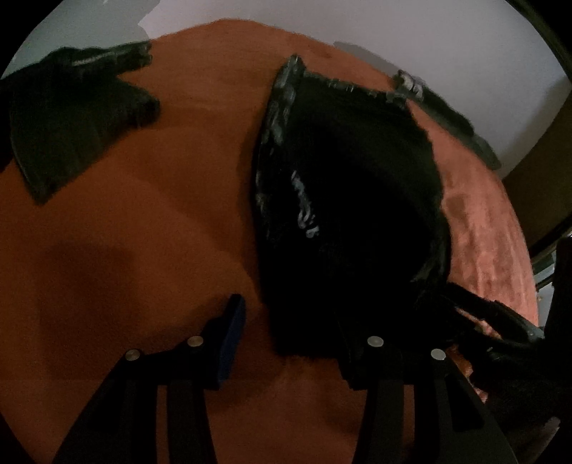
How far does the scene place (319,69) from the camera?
0.44m

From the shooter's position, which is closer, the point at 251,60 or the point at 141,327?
the point at 141,327

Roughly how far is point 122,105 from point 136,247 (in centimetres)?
17.4

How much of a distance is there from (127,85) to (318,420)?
40.8cm

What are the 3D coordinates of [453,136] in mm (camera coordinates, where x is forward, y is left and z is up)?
(559, -629, 392)

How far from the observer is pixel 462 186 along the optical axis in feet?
1.17

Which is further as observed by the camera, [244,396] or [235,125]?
[235,125]

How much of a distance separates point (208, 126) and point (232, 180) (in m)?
0.09

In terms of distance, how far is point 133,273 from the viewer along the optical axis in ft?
0.41

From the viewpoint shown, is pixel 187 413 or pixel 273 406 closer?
pixel 187 413

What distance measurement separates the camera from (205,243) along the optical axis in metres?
0.15

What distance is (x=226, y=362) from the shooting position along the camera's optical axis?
0.258ft

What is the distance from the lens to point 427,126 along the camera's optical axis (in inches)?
18.93

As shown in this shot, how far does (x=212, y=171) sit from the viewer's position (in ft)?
0.60

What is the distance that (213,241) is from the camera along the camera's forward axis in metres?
0.15

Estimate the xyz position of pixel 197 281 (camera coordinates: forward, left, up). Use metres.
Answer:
(0.136, 0.057, -0.026)

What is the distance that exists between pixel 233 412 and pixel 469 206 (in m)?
0.50

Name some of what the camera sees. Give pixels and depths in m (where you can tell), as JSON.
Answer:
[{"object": "black garment", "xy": [350, 200]}, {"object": "orange fuzzy cover", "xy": [142, 221], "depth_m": 0.141}]
